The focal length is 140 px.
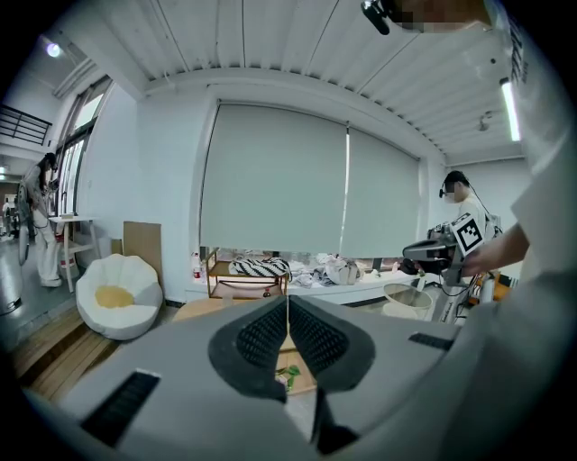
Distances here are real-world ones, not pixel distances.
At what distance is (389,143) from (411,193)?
3.149ft

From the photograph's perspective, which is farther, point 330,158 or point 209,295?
point 330,158

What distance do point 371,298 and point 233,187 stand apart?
2404 mm

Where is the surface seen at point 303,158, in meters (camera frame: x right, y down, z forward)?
(0.184, -0.854, 1.513)

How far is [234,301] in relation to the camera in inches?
40.16

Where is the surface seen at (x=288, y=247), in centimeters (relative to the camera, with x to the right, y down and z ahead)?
(1.2, 20.3, 160.5)

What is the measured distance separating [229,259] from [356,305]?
1844 millimetres

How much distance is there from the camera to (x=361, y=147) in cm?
163.2

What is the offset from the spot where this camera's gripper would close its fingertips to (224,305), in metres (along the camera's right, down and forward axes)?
(-0.506, 0.538, 0.818)

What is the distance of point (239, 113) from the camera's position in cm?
130.9

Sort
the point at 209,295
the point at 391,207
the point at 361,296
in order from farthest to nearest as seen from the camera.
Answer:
the point at 391,207 → the point at 361,296 → the point at 209,295

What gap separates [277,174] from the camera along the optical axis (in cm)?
148.2

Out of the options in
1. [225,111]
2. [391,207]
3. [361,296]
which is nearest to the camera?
[225,111]

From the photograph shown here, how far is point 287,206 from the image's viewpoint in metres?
1.545

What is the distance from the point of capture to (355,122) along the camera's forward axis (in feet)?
4.989

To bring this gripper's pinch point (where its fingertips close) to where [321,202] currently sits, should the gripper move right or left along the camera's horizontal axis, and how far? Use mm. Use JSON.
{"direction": "right", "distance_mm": 399}

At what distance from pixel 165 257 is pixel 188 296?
0.507 m

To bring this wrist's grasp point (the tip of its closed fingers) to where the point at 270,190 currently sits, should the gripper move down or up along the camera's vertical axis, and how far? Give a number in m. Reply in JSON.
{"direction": "up", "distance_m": 0.502}

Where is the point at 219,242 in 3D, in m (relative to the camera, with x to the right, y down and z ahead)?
(-0.780, 0.143, 1.457)

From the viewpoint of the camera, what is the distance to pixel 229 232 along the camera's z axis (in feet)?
4.804

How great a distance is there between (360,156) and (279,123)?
1.162 metres

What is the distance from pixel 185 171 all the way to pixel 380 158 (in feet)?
8.467

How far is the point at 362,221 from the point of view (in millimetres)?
1752

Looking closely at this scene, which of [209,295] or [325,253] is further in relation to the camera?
[325,253]

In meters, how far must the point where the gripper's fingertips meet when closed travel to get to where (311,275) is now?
1.752

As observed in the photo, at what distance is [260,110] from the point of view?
1.342 m

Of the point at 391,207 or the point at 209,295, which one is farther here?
the point at 391,207
